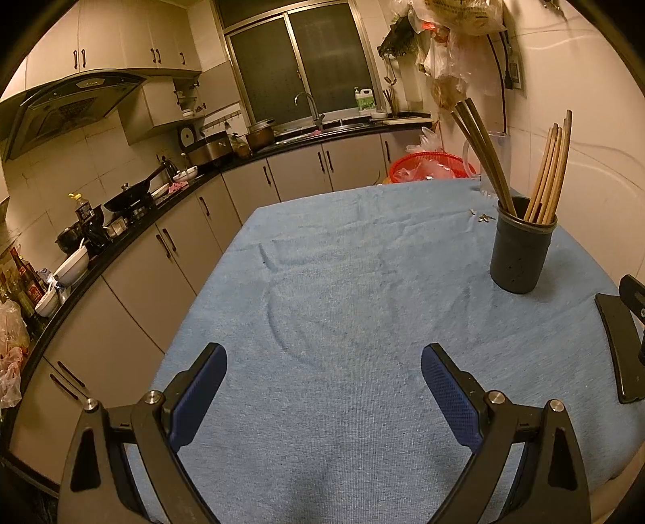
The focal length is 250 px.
Prompt: I want to know how far the surface at 366,262 is from the holder run kitchen cabinets located at 182,250. Reply in plain English.
Response: Straight-line distance, the surface at 366,262 to the holder run kitchen cabinets located at 182,250: 1089 mm.

Prompt: Report the depth value at the holder run kitchen cabinets located at 182,250. Use a full sentence.
Response: The holder run kitchen cabinets located at 182,250 have a depth from the camera of 1112 mm.

Prompt: Compute the norm of the vector from the surface at 284,121 to the surface at 324,395. Use a full sentence.
Response: The distance separating the surface at 284,121 and the surface at 324,395 is roughly 2181 mm.

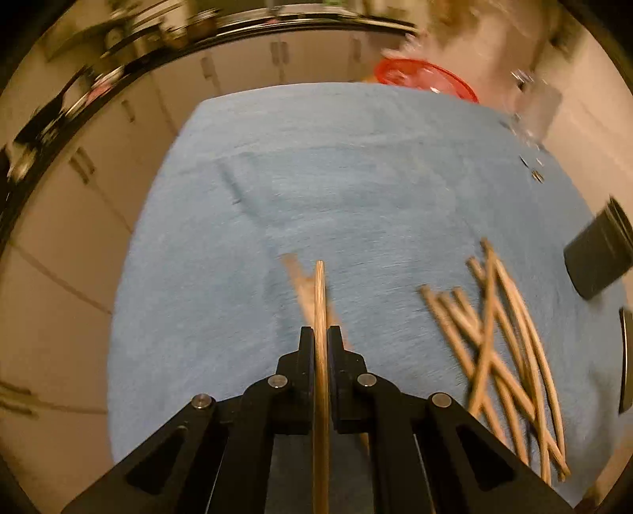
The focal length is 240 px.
Prompt: I want to know how far the surface at 304,112 is from the single chopstick located at 319,301. Reply in plain English.
Response: Straight-line distance, the surface at 304,112 to the single chopstick located at 319,301: 258 mm.

Prompt: Report the depth value at the single chopstick located at 319,301. Use a full sentence.
Response: The single chopstick located at 319,301 has a depth from the camera of 136 mm.

Prompt: Compute the norm of the vector from the surface at 395,92 to the surface at 175,254. Use a full sentence.
Response: The distance separating the surface at 395,92 and the surface at 175,254 is roughly 404 mm.

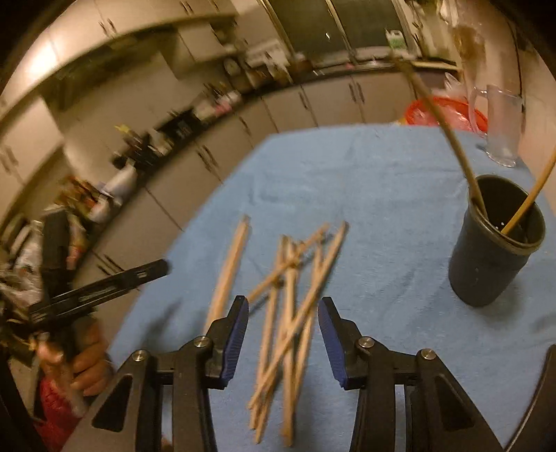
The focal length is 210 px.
Prompt: I want to know how far the surface at 191,163 is from the loose chopsticks located at 288,313. Reply in plain English.
Response: Straight-line distance, the surface at 191,163 to the loose chopsticks located at 288,313: 1081 mm.

Prompt: Report the depth value at the blue towel located at 382,194. Use a full sentence.
Response: The blue towel located at 382,194 has a depth from the camera of 277 mm.

Prompt: Compute the norm of the vector from the surface at 313,74 to the surface at 251,342. Use a full sentence.
Response: The distance separating the surface at 313,74 and the surface at 251,342 is roughly 1798 mm.

